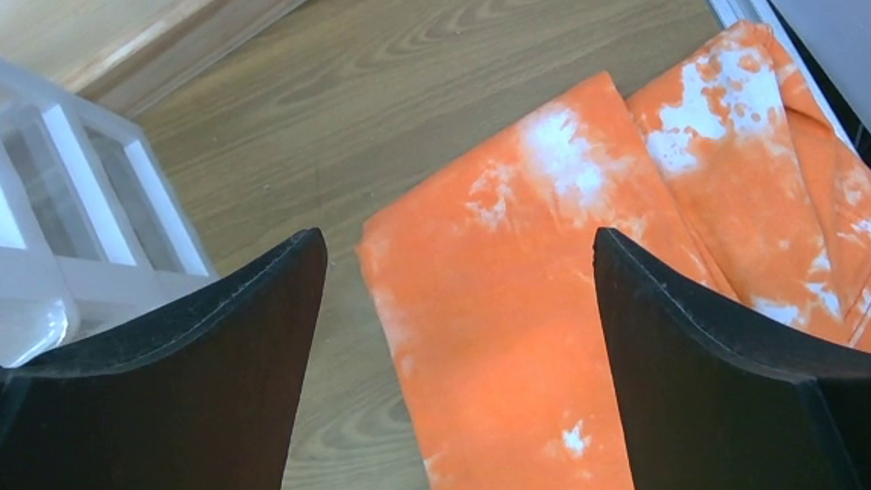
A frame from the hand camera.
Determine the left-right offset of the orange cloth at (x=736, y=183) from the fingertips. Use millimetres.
Right by 137 mm
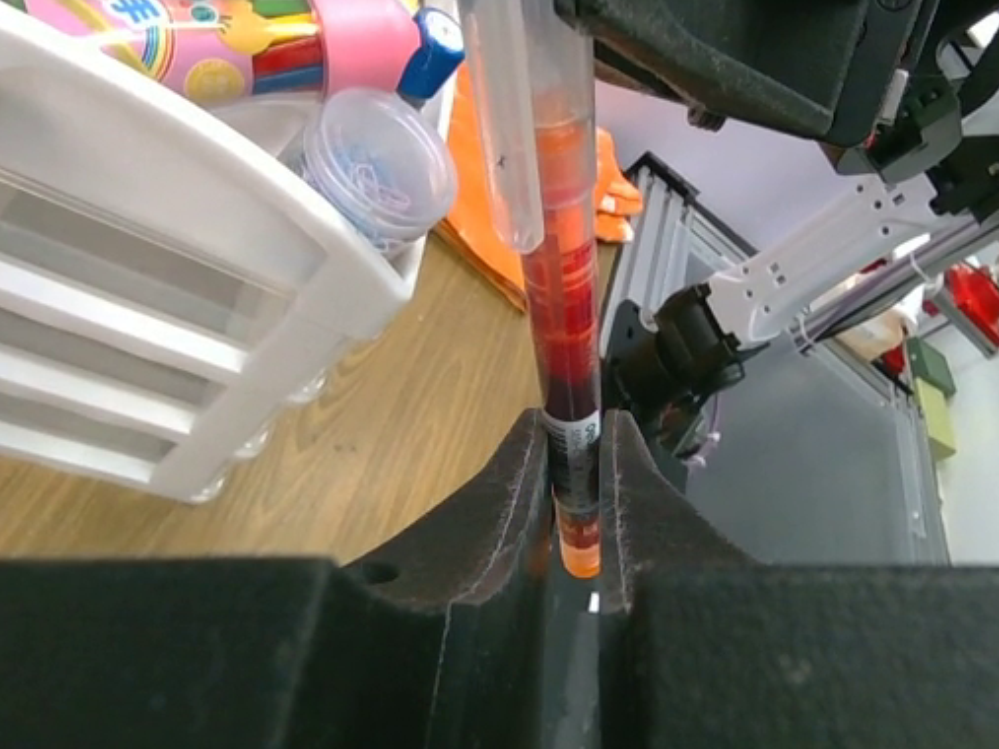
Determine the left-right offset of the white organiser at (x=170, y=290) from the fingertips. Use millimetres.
Left by 171 mm
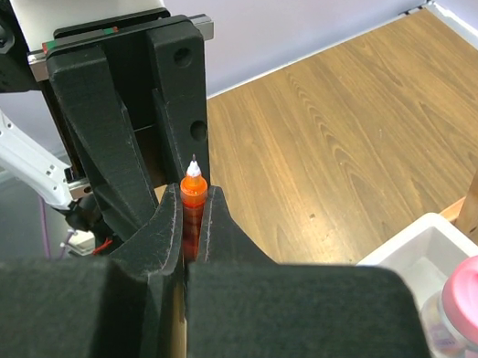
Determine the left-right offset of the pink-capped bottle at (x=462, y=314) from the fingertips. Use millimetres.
Right by 133 mm
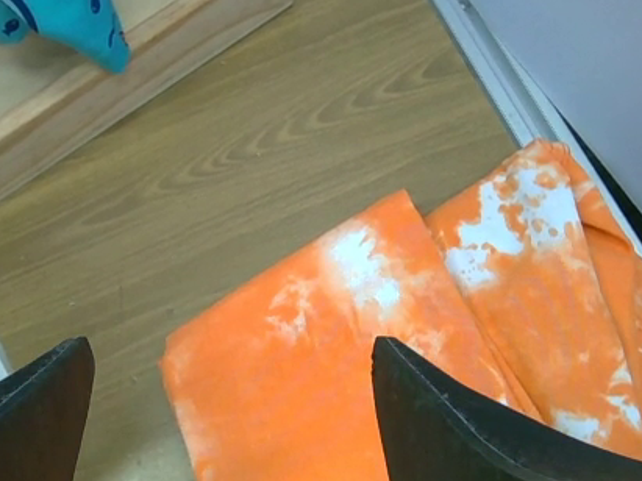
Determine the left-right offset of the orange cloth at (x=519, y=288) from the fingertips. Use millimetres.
Right by 146 mm
